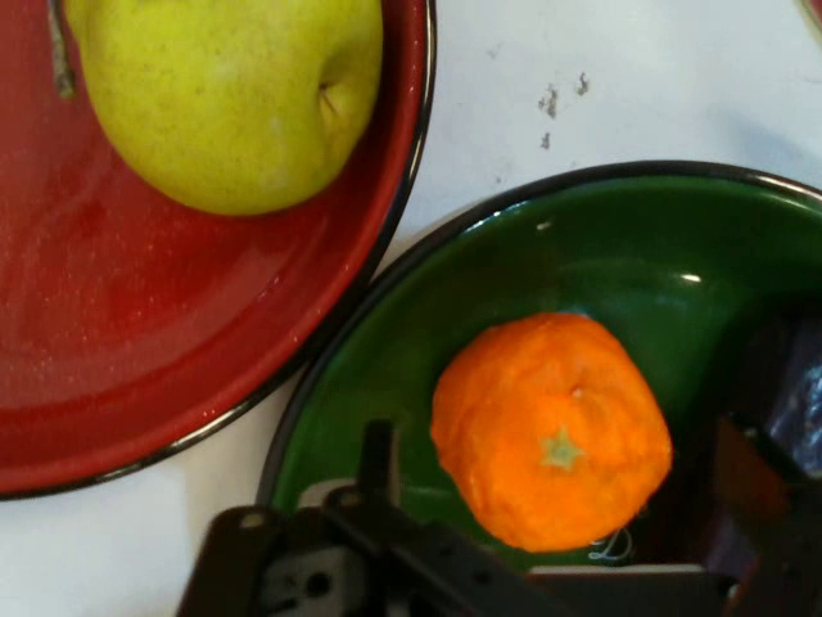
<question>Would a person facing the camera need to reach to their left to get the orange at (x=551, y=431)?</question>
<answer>yes</answer>
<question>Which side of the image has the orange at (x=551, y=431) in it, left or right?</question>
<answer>right</answer>
